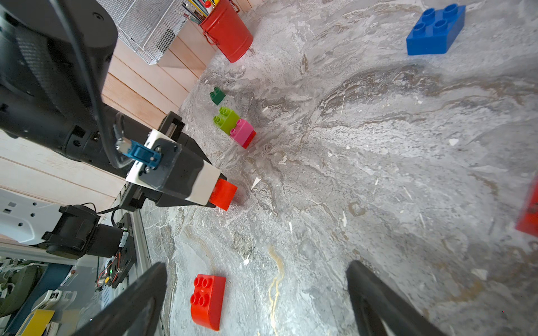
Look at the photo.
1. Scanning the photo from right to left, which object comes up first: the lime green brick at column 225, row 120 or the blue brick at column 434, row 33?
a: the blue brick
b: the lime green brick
a
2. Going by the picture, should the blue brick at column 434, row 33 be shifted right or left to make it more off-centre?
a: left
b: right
b
